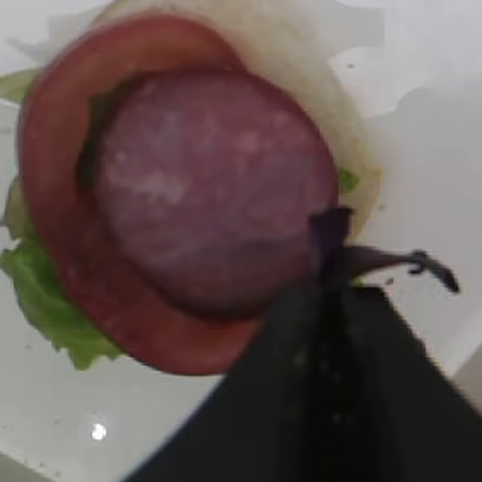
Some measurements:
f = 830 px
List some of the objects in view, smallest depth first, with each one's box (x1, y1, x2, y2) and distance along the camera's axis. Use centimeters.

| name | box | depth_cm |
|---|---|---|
| pink ham slice | [94, 68, 338, 318] | 18.7 |
| green lettuce leaf | [0, 178, 36, 239] | 19.5 |
| red tomato slice | [19, 14, 260, 374] | 19.6 |
| green lettuce leaf | [337, 168, 359, 195] | 21.1 |

